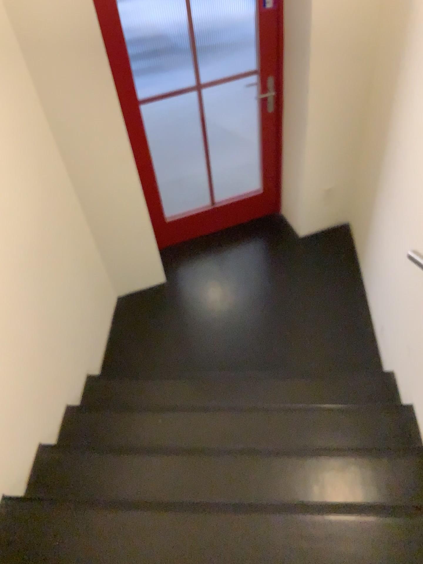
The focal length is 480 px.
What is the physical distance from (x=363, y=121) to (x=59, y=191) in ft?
6.04

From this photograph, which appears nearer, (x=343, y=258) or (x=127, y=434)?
(x=127, y=434)

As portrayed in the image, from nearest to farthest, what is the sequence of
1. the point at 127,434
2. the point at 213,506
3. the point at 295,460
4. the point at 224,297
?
the point at 213,506
the point at 295,460
the point at 127,434
the point at 224,297

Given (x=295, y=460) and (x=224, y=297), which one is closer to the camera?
(x=295, y=460)

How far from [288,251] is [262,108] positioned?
1005mm

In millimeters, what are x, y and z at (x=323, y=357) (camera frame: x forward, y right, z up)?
(2738, 642, -440)

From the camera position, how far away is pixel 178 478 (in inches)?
74.4

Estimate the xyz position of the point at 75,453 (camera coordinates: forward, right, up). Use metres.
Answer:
(2.06, -0.60, -0.75)

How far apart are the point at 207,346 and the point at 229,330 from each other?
18cm

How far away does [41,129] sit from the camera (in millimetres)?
2205

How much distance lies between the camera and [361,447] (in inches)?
78.5

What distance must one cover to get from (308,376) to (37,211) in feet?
5.29

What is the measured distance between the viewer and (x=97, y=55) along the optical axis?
2139 mm

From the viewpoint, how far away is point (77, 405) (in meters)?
2.48

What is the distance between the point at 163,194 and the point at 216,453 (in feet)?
8.28

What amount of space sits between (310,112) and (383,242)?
901mm

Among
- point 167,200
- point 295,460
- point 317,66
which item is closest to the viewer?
point 295,460

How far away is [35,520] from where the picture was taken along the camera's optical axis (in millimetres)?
1708

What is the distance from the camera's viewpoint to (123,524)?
166cm

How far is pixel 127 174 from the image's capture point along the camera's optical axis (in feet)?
8.63

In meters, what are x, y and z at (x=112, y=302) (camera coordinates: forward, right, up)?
(3.18, -0.67, -0.14)

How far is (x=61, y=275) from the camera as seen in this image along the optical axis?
2.38m

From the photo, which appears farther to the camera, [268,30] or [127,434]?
[268,30]
